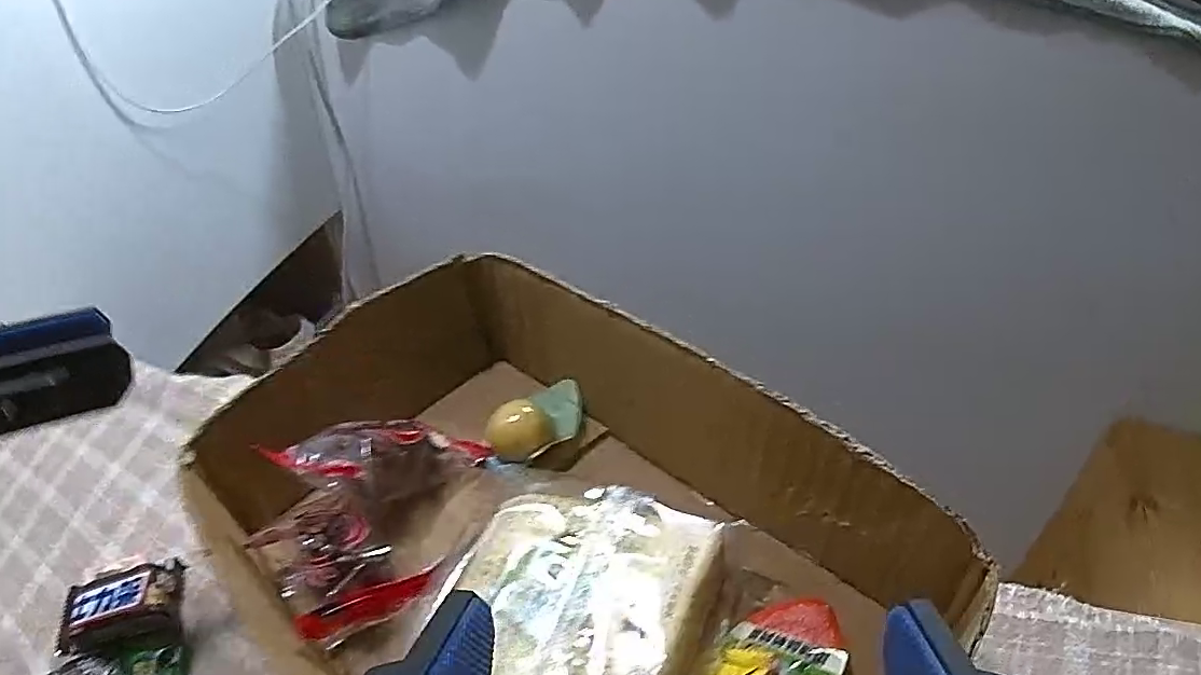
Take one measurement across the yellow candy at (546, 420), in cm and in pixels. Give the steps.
Actual size ≈ 4.5 cm
Opposite edges: (484, 439), (584, 409)
Apparent size = √((584 − 484)² + (439 − 409)²) = 104 px
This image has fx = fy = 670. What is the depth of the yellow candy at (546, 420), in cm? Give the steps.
Distance = focal length × actual size / apparent size = 670 × 4.5 / 104 = 29.0 cm
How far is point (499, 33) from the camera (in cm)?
53.4
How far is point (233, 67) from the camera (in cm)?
48.8
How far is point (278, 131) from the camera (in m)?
0.585
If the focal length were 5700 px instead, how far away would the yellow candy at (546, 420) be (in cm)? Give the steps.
Distance = focal length × actual size / apparent size = 5700 × 4.5 / 104 = 246.6 cm
